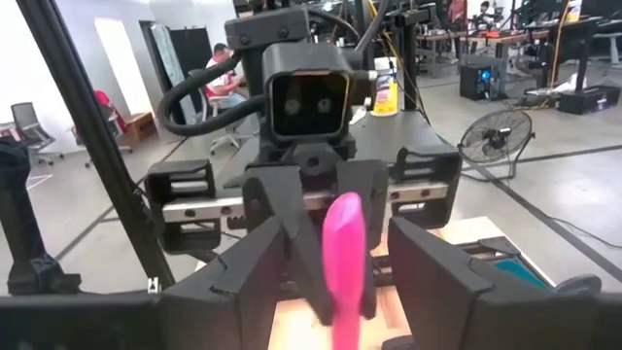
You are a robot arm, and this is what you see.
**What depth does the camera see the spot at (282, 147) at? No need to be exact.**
0.2m

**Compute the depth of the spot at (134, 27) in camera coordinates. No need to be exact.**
4.9m

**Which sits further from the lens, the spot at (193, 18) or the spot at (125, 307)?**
the spot at (193, 18)

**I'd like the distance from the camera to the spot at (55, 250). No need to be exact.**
2.6m

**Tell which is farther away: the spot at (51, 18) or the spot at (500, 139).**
the spot at (500, 139)

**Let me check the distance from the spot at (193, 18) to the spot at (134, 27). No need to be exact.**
0.9m

